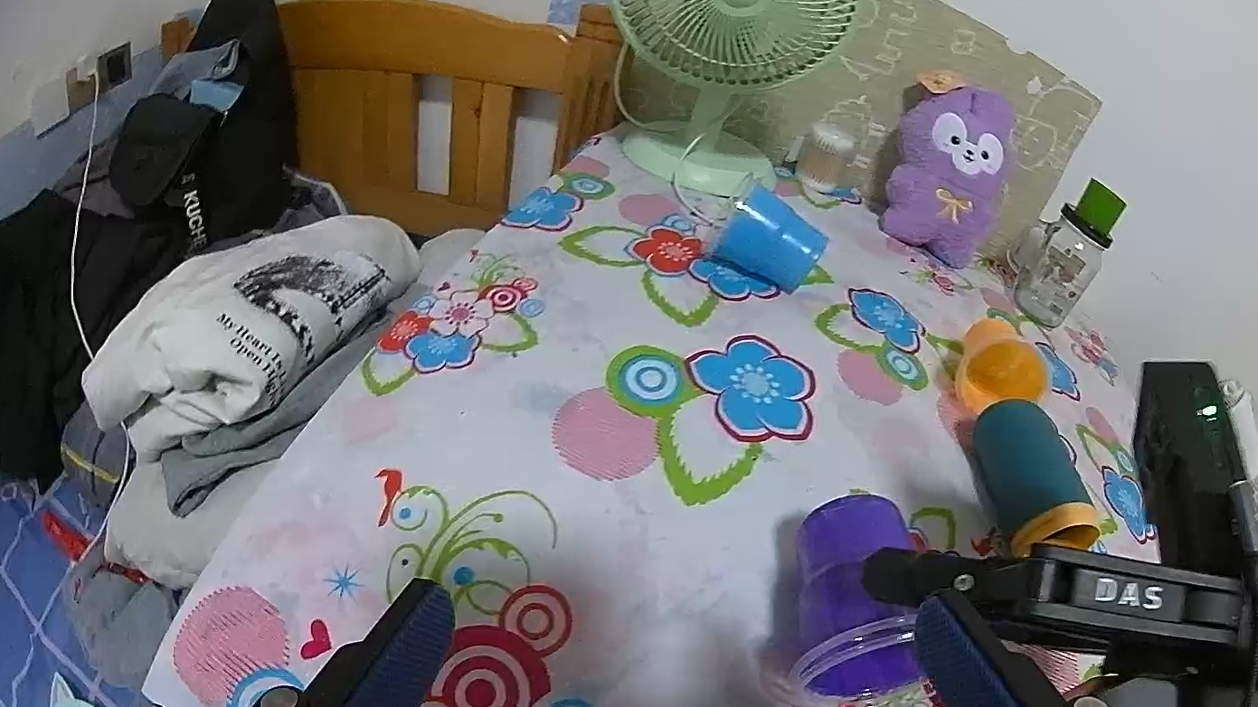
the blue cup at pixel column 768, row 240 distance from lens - 39.9 cm
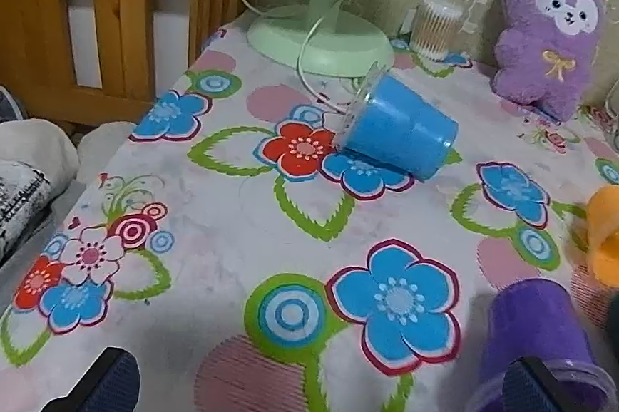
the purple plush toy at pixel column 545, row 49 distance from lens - 44.2 cm
